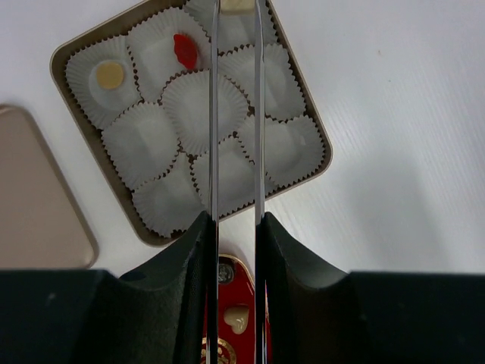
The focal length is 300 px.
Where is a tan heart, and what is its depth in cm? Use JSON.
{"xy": [236, 316], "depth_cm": 31.3}
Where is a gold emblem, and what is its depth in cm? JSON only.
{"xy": [226, 350], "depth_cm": 32.9}
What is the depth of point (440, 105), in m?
0.288
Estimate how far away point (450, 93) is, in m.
0.286
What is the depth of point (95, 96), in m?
0.265
